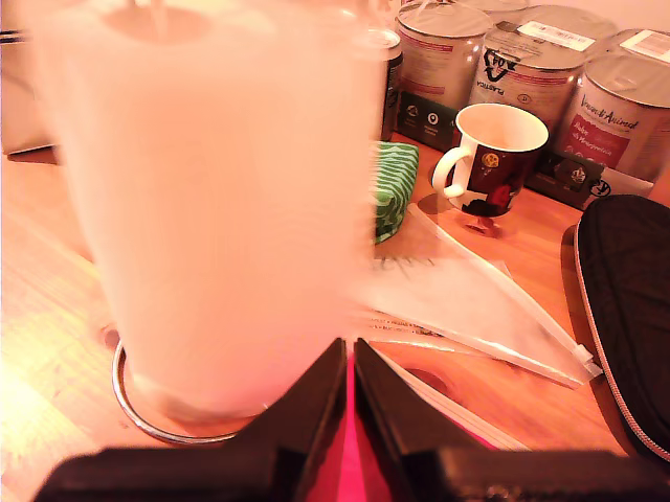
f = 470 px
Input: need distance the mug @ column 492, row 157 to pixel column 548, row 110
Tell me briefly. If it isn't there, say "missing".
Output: Roughly 10.2 cm in a straight line.
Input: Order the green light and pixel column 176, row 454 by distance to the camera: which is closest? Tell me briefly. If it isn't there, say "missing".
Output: missing
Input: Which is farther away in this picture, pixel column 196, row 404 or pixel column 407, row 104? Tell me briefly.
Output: Pixel column 407, row 104 is deeper.
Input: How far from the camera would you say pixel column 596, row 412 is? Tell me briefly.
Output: Roughly 31.7 cm.
